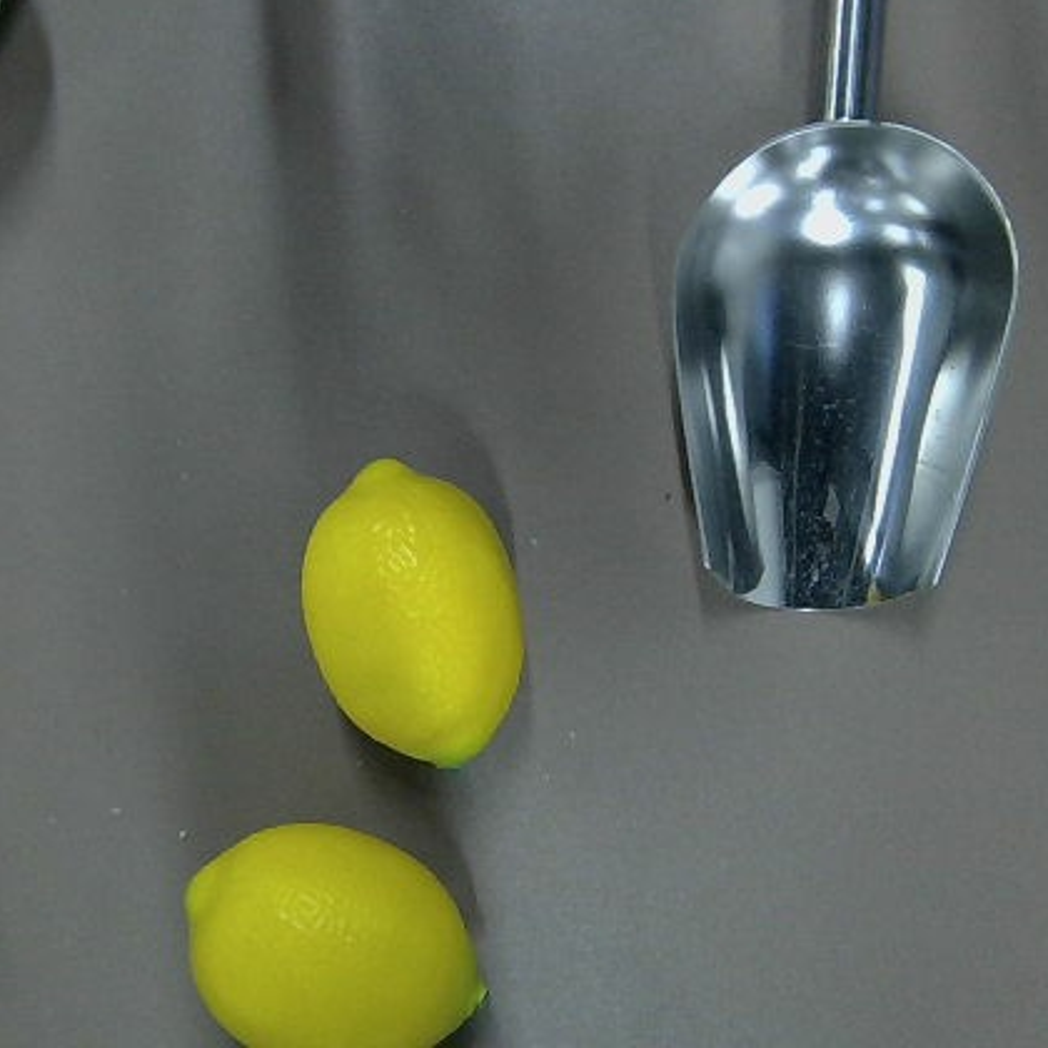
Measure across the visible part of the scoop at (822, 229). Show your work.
True span ≈ 8.9 cm
Edges: (689, 229), (1009, 229)
Apparent span = 1009 − 689 = 320 px
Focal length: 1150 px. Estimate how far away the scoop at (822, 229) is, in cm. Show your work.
Depth = focal length × true span / apparent span = 1150 × 8.9 / 320 = 32.0 cm
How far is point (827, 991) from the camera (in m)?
0.360
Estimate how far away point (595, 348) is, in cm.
38.1
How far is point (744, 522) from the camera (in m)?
0.356
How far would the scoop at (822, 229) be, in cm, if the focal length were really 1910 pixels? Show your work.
Depth = focal length × true span / apparent span = 1910 × 8.9 / 320 = 53.1 cm
